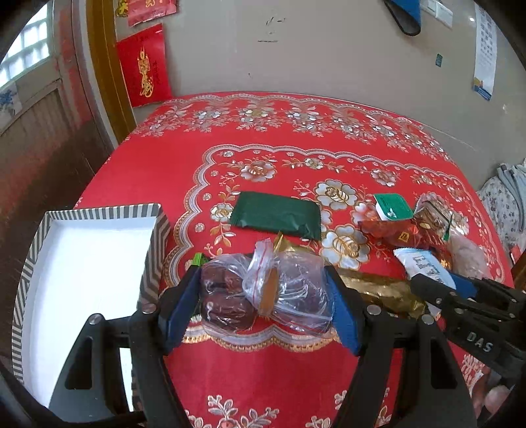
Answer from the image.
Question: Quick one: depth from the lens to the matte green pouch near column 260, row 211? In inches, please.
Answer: About 8.5 inches.

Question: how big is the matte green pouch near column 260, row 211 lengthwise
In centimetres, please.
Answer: About 9.4 centimetres.

